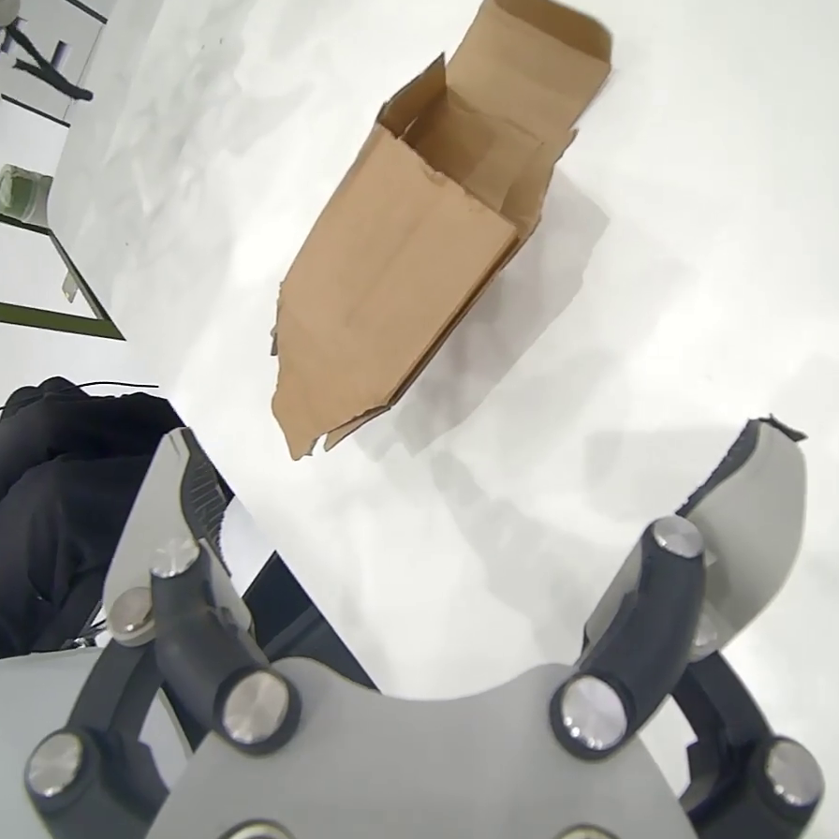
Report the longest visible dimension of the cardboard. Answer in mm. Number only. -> 238
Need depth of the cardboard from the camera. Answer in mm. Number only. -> 157
